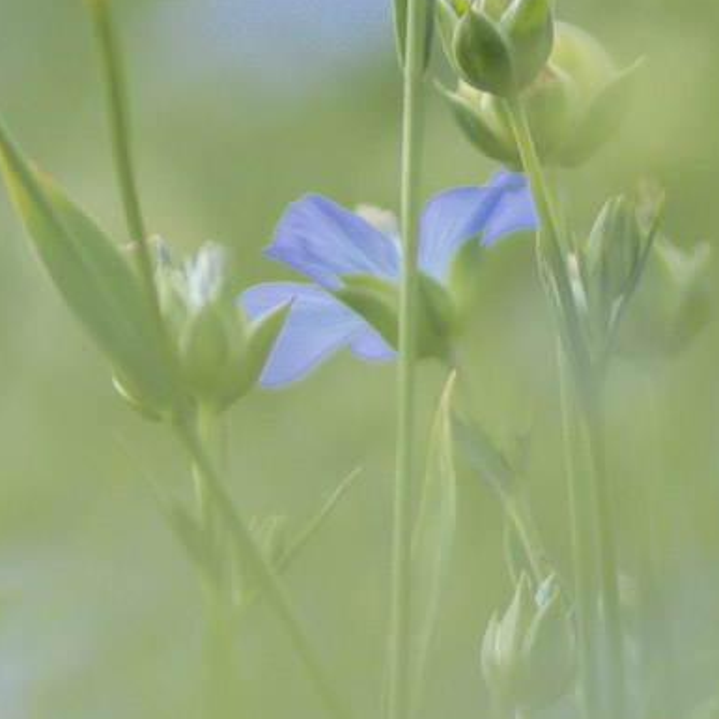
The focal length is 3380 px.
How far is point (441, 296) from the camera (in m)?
0.167
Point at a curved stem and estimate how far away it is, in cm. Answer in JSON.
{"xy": [406, 338], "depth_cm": 14.5}
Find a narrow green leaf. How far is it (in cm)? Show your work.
Location: (432, 546)
Opposite edges: (417, 706), (451, 374)
Apparent span = √((451 - 417)² + (706 - 374)²) = 334 px
True span ≈ 1.6 cm
Depth = focal length · true span / apparent span = 3380 · 1.6 / 334 = 16.2 cm
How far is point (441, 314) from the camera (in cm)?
16.7
